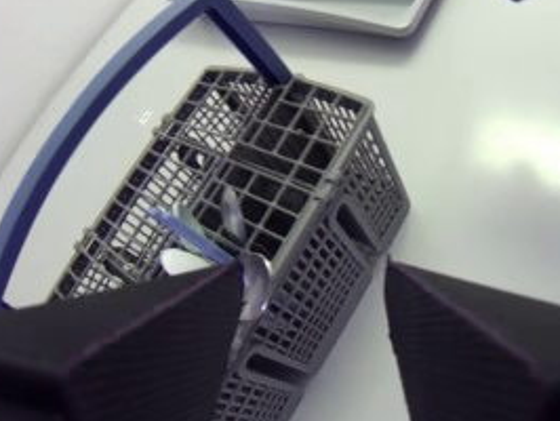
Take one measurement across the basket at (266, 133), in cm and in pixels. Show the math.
True span ≈ 17.9 cm
Edges: (136, 164), (360, 295)
Span in pixels = √((360 - 136)² + (295 - 164)²) = 259 px
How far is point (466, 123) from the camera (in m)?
0.380
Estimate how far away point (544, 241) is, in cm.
30.2
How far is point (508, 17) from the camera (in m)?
0.427
